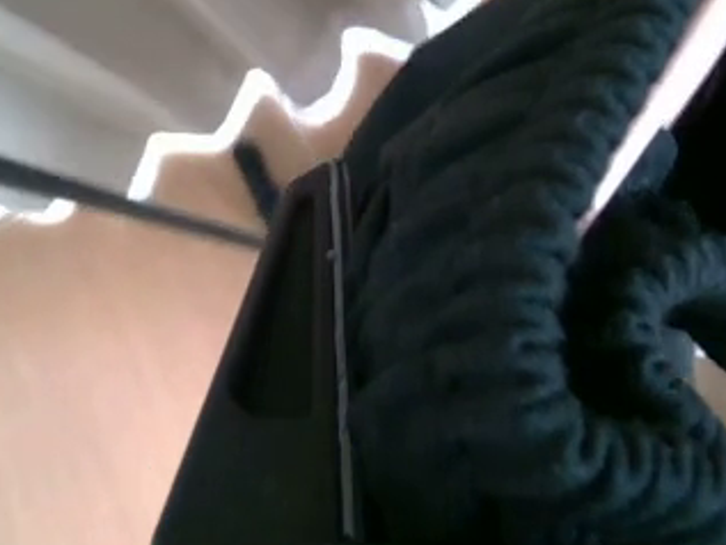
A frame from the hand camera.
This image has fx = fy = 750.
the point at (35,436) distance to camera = 1.327 m
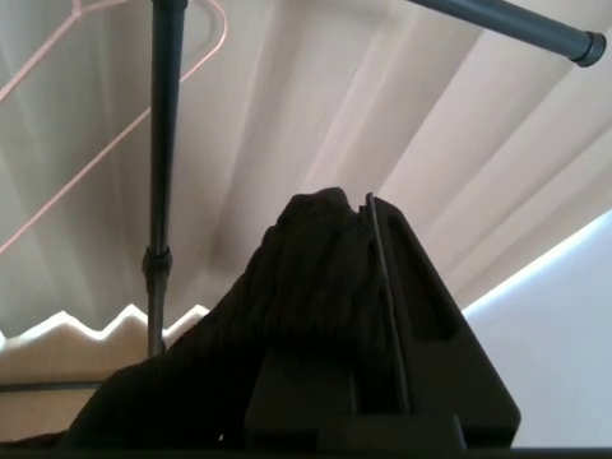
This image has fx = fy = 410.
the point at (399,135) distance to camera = 0.705 m
